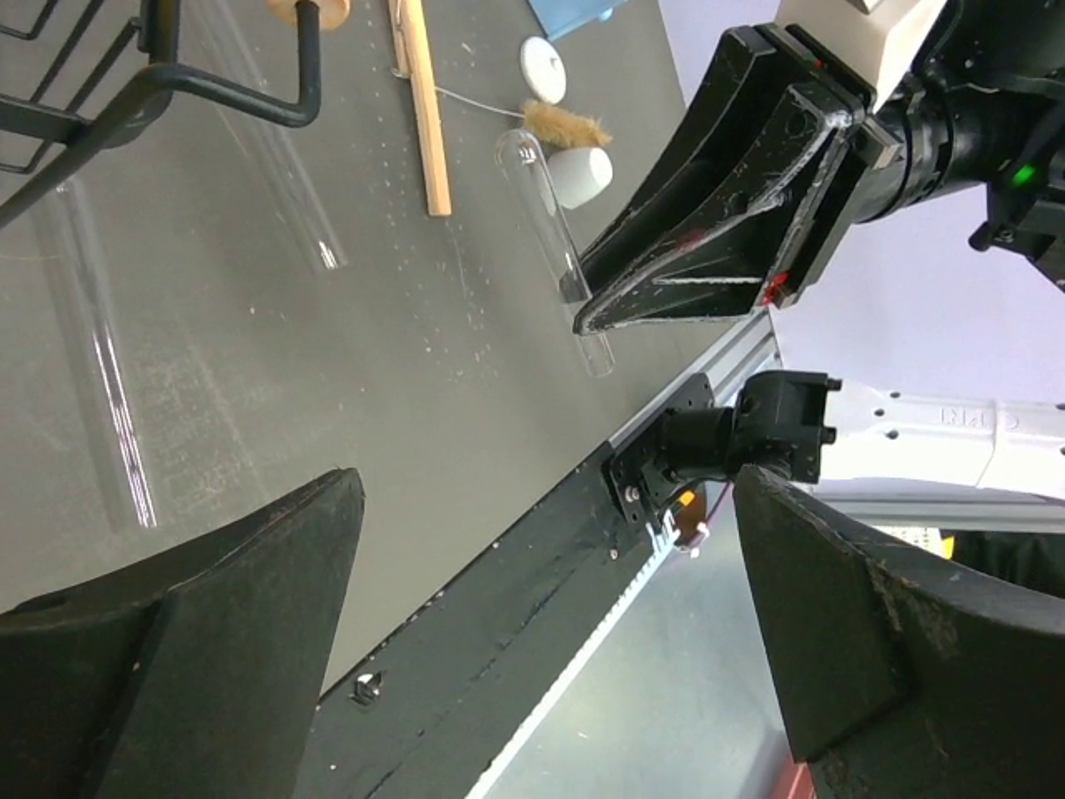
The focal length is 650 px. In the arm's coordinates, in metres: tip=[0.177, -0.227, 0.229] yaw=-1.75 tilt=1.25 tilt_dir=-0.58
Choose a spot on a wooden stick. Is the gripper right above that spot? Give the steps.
Wooden stick: at (428, 117)
Spot straight below the gripper: (185, 507)
Offset right in the picture ≈ 0.109 m
Offset up in the picture ≈ 0.240 m
Picture right, in the arm's axes = (cos(yaw), sin(yaw)) = (cos(-1.75), sin(-1.75)) = (-0.178, -0.984)
Picture up, in the arm's axes = (-sin(yaw), cos(yaw)) = (0.984, -0.178)
Move = offset right * picture right + offset up * picture up = 0.109 * (-0.178, -0.984) + 0.240 * (0.984, -0.178) = (0.217, -0.150) m
Target = tip + move = (0.177, -0.227) + (0.217, -0.150) = (0.394, -0.377) m
Distance to move = sqrt(0.217^2 + (-0.150)^2) = 0.264 m
Lined up (within 0.02 m)? 0.264 >= 0.02, so no
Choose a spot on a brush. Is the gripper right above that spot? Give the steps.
Brush: at (566, 125)
Spot straight below the gripper: (185, 507)
Offset right in the picture ≈ 0.235 m
Offset up in the picture ≈ 0.296 m
Picture right, in the arm's axes = (cos(yaw), sin(yaw)) = (cos(-1.75), sin(-1.75)) = (-0.178, -0.984)
Picture up, in the arm's axes = (-sin(yaw), cos(yaw)) = (0.984, -0.178)
Move = offset right * picture right + offset up * picture up = 0.235 * (-0.178, -0.984) + 0.296 * (0.984, -0.178) = (0.249, -0.284) m
Target = tip + move = (0.177, -0.227) + (0.249, -0.284) = (0.426, -0.511) m
Distance to move = sqrt(0.249^2 + (-0.284)^2) = 0.378 m
Lined up (within 0.02 m)? 0.378 >= 0.02, so no
